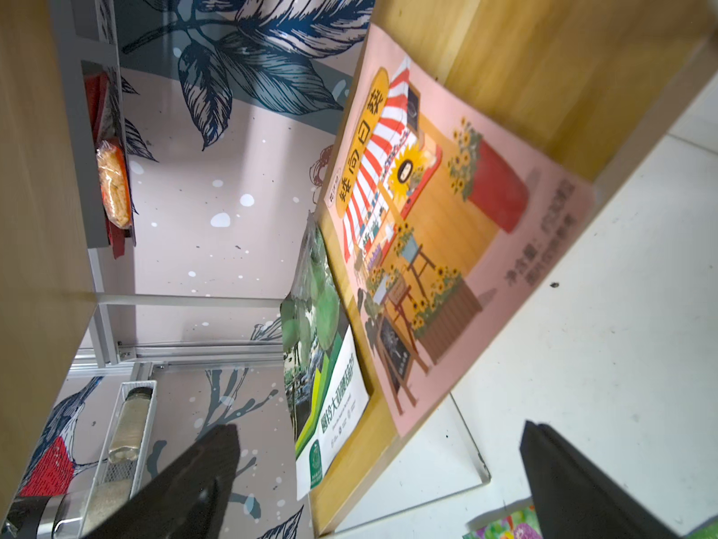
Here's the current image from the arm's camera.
> Answer this for the image: the surface at (256, 341) closer to the camera than the surface at (714, 329)? Write 1 for yes and 0 for no.
0
> Tell me the distance from the viewpoint to the surface at (547, 445).
7.8 centimeters
> Please compute the straight-line distance between the surface at (714, 329) and the surface at (547, 445).
16.0 centimeters
